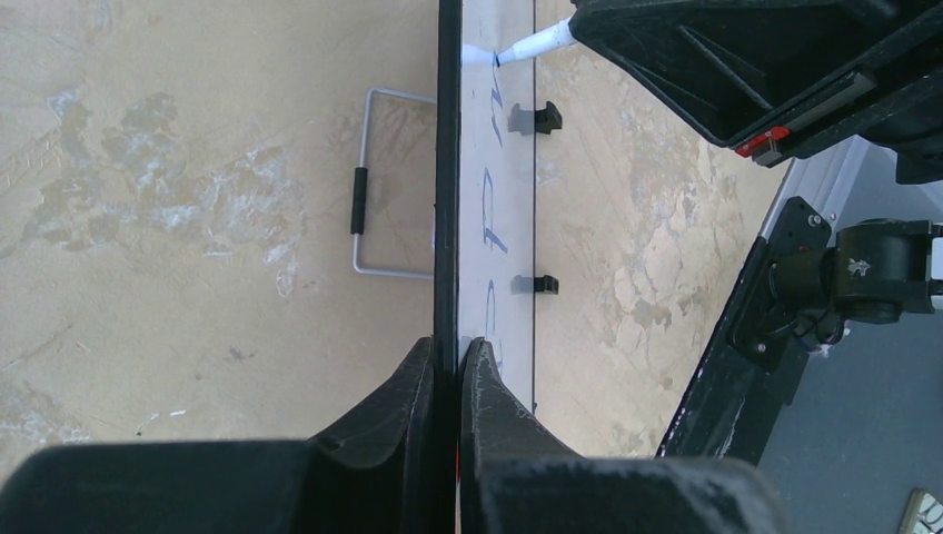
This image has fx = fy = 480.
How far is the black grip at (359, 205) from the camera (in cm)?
38.0
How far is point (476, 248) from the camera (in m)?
0.14
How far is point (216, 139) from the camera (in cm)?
35.0
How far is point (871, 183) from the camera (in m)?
0.60
